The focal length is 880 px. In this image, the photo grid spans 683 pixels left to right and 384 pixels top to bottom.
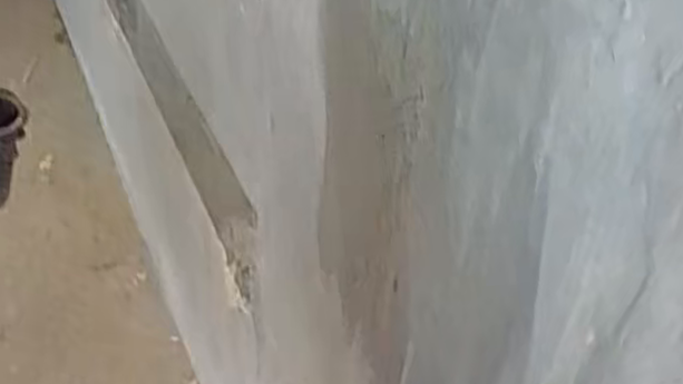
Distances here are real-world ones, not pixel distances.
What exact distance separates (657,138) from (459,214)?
25.7 centimetres

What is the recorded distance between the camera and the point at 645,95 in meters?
0.415

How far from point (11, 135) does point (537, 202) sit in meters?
0.669

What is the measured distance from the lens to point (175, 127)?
1.613 metres

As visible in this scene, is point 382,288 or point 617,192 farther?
point 382,288

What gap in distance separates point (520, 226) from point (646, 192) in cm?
16.0

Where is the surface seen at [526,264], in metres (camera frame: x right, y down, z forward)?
(0.123, 0.048, 0.594)

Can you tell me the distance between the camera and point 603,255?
0.476 meters

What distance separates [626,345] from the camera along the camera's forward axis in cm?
46.8

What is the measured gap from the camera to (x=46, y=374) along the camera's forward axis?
6.182 ft

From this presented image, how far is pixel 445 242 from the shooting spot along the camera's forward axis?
69.9 centimetres

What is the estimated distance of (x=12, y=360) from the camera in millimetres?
1929

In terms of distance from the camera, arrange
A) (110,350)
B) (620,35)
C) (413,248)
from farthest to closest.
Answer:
(110,350)
(413,248)
(620,35)

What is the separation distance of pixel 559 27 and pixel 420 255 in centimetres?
30.9

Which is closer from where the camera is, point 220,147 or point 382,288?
point 382,288

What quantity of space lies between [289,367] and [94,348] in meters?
0.865

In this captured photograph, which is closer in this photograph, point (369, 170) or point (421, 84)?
point (421, 84)

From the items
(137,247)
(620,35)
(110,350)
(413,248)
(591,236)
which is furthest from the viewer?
(137,247)

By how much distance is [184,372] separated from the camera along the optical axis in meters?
1.834

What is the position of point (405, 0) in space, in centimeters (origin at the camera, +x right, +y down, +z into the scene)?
(4.6, -14.0, 63.8)

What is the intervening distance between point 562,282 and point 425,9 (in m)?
0.215

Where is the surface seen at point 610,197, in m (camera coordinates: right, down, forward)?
(0.137, 0.003, 0.458)

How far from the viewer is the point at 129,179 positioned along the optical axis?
2.112 metres
